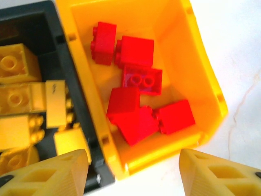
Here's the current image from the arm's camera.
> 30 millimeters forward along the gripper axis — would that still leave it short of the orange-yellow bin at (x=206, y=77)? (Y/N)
Y
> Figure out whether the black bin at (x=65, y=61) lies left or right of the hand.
left
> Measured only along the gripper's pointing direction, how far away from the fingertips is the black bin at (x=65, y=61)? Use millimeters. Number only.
58
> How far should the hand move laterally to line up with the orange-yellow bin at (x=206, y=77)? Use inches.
right 2.8
